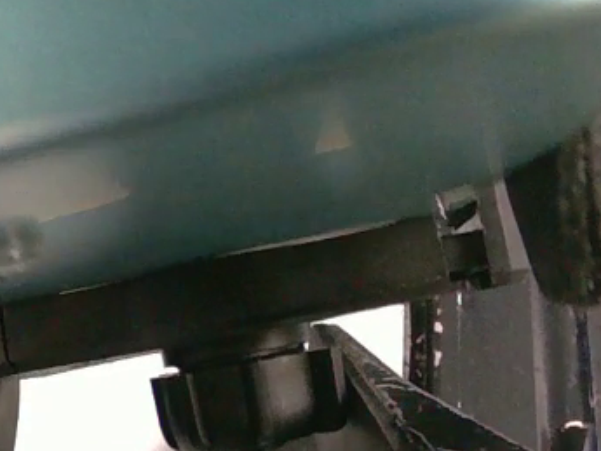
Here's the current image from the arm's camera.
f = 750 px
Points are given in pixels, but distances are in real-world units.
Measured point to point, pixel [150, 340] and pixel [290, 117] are 6.6 cm apart.
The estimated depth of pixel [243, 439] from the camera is 11.0 cm.
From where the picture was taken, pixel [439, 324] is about 32.9 cm away.
